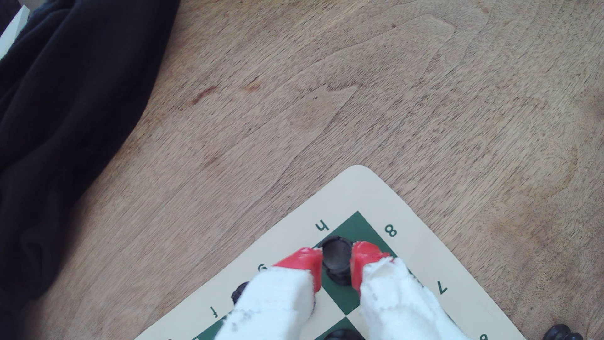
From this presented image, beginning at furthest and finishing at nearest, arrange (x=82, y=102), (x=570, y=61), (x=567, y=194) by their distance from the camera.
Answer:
(x=82, y=102) > (x=570, y=61) > (x=567, y=194)

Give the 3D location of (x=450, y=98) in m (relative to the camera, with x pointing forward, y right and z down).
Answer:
(0.203, 0.074, -0.044)

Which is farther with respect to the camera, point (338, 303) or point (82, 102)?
point (82, 102)

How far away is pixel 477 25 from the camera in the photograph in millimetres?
215

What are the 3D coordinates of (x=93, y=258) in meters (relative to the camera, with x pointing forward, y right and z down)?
(0.223, -0.157, 0.057)

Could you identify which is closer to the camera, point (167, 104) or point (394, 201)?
point (394, 201)

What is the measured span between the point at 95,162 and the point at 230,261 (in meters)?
0.135

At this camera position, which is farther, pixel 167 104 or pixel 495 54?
pixel 167 104

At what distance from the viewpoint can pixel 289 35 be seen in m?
0.245

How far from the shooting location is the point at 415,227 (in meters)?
0.183

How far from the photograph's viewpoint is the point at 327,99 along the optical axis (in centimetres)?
22.0

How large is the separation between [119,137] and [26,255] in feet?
0.416

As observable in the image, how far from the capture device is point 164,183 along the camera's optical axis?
0.228 meters

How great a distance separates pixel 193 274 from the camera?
0.202 m

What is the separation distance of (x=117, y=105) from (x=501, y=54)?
26.1 cm

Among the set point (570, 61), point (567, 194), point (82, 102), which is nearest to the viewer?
point (567, 194)

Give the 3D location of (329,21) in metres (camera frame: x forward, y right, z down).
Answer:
(0.241, 0.008, -0.105)

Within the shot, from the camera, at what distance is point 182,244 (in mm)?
210

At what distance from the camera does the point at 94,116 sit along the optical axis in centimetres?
22.7

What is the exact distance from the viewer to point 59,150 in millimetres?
208

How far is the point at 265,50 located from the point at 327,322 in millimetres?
173

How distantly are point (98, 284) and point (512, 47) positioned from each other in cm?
31.7

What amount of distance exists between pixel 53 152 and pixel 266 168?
6.05 inches
